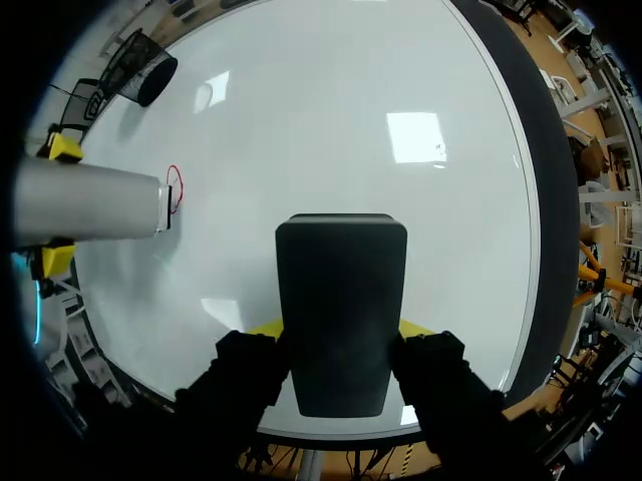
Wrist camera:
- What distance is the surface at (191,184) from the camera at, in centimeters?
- Approx. 15.4 cm.
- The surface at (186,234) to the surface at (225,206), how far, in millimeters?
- Approx. 53 mm.
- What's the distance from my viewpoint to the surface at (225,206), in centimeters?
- Approx. 15.3 cm.
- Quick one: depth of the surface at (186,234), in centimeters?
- Approx. 15.9 cm.
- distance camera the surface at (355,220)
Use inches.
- Approx. 2.9 in.
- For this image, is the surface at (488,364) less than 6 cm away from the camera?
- No.
